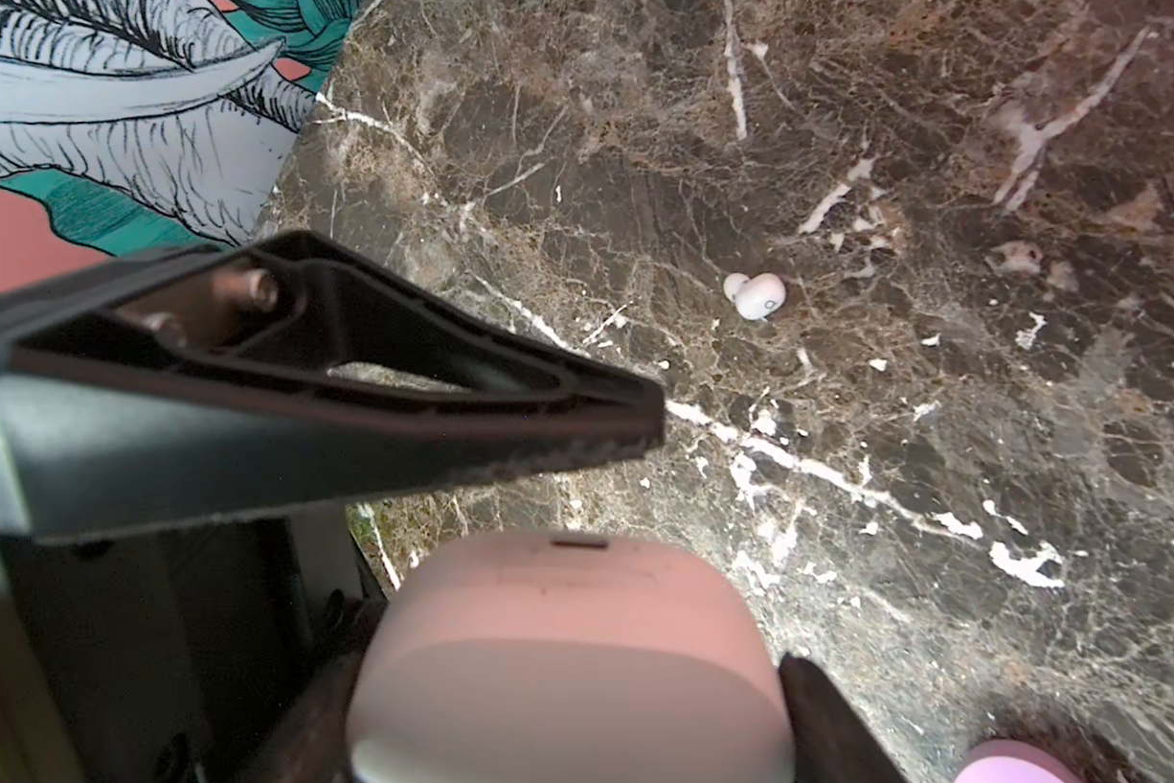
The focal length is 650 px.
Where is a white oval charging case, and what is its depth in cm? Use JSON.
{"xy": [569, 685], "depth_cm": 8.1}
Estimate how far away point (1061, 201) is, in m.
0.231
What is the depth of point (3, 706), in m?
0.085
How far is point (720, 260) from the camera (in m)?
0.306
